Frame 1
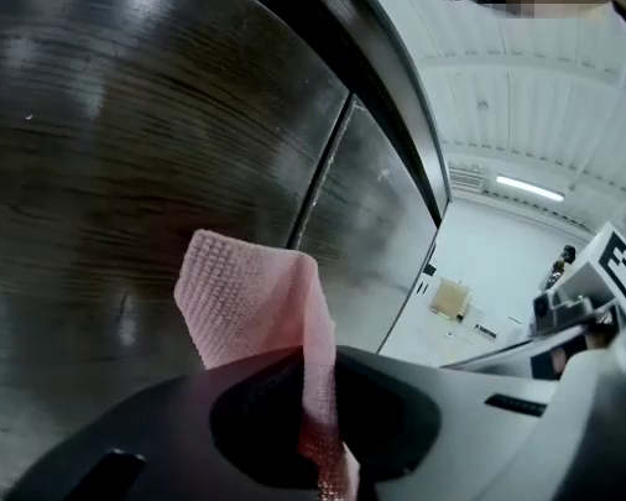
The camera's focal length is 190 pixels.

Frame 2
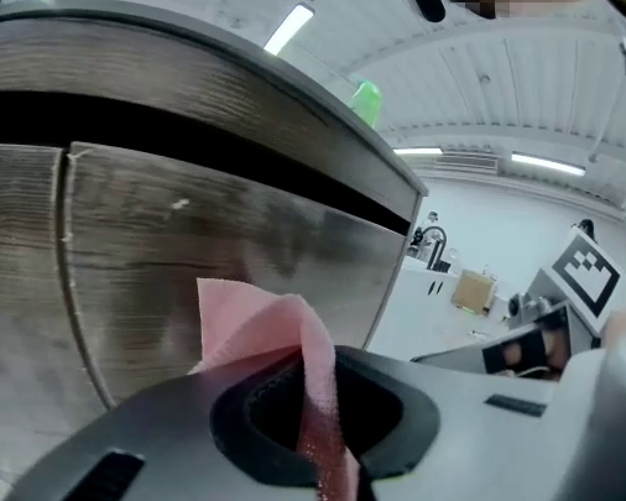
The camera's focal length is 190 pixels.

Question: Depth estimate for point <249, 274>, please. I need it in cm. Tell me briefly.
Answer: The depth is 14 centimeters.

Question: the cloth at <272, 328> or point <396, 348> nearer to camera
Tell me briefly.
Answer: The cloth at <272, 328> sits closer.

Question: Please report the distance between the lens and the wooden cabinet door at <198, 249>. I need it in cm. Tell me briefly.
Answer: Estimated at 11 centimeters.

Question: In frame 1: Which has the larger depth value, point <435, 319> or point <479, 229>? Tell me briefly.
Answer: Looks like point <479, 229>.

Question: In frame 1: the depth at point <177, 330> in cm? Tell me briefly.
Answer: 8 centimeters.

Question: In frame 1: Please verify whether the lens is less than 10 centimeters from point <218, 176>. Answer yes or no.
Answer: Yes.

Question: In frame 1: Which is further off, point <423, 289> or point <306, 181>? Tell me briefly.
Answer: Probably point <423, 289>.

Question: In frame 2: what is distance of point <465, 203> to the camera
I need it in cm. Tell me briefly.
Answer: Close to 323 centimeters.

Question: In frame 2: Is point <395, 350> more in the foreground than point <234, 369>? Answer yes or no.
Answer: No.

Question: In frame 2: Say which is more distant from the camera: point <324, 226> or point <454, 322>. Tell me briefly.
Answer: It's point <454, 322>.

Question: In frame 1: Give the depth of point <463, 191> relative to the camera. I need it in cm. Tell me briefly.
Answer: 331 centimeters, roughly.

